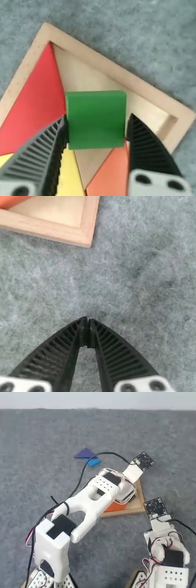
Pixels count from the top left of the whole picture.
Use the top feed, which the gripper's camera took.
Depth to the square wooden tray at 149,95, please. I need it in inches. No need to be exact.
5 in
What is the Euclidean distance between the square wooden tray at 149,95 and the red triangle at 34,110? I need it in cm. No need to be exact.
8 cm
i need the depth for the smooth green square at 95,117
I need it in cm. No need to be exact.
12 cm
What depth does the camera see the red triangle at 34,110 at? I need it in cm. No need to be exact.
13 cm
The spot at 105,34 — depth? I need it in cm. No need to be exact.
13 cm
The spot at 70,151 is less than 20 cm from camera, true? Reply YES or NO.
YES
